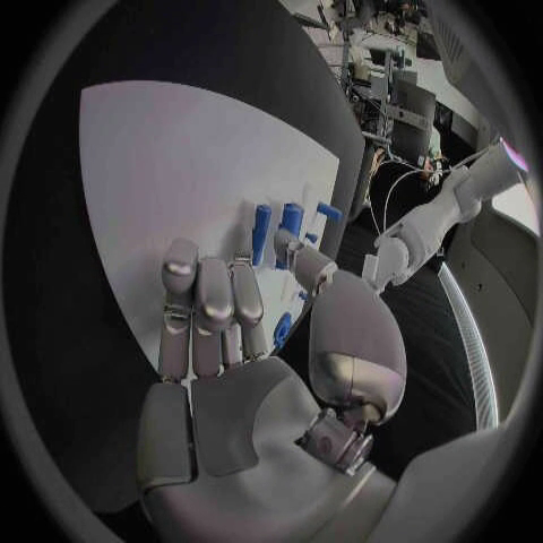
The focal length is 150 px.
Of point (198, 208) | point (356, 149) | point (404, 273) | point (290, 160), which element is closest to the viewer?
point (198, 208)

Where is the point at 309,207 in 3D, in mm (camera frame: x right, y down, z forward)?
(65, -78, 224)

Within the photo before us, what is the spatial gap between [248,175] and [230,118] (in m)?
0.042

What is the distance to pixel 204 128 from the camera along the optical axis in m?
0.076

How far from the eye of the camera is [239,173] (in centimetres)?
11.2

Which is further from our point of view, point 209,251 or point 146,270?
point 209,251

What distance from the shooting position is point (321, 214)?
0.290m

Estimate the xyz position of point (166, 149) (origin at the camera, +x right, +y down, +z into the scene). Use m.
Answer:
(-0.058, -0.056, 0.065)

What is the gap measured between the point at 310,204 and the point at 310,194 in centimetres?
1.4

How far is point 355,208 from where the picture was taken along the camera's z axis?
124.3 centimetres

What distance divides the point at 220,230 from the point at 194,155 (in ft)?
0.170

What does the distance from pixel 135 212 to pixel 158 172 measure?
23 millimetres

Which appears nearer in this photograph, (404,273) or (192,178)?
(192,178)

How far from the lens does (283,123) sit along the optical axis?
123 mm

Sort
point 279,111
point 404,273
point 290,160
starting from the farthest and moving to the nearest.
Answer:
point 404,273 > point 290,160 > point 279,111

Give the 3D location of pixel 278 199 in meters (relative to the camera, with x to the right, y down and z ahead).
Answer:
(0.013, -0.063, 0.162)

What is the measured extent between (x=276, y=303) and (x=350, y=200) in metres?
0.485

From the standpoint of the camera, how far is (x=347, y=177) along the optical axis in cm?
38.8

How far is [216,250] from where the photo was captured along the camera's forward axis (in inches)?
4.86

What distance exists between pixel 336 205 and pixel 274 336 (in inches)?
12.62

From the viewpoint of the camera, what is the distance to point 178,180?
0.258ft

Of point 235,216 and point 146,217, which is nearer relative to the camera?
point 146,217

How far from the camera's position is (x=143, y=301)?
8.6 cm
